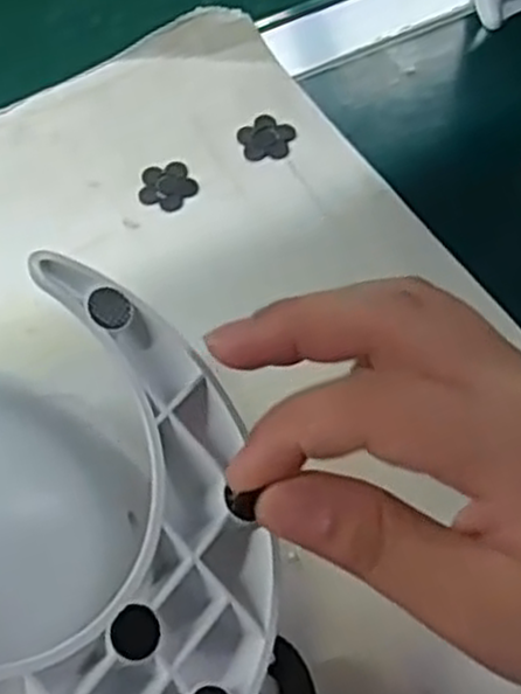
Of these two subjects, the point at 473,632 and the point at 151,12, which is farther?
the point at 151,12

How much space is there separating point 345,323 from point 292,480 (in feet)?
0.124

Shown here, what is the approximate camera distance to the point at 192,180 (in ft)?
1.295

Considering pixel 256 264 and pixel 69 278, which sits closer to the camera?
pixel 69 278

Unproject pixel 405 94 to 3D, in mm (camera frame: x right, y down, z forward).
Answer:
(69, -121, 418)

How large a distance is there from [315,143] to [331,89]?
0.116 feet

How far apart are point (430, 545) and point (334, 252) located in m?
0.191

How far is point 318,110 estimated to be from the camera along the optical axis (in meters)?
0.411

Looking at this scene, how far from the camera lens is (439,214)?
1.253 feet

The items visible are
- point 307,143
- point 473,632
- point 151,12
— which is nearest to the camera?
point 473,632

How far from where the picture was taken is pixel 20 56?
45.4cm

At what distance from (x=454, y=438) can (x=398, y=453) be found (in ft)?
0.040

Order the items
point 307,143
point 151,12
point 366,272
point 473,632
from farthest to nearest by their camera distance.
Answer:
point 151,12 > point 307,143 > point 366,272 > point 473,632

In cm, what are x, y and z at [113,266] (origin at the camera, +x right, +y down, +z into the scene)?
(-6.2, -3.4, 37.0)

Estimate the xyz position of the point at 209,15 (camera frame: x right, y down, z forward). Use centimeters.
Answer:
(-2.5, -16.5, 42.8)

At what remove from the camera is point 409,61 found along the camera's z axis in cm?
43.1

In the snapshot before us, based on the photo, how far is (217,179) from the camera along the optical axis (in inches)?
15.52

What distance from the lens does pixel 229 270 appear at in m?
0.369

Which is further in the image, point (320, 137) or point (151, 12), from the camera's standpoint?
point (151, 12)

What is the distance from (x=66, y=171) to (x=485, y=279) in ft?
0.628

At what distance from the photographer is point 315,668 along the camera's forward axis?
279 millimetres

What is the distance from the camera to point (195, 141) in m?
0.404

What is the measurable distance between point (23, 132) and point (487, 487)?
304 mm
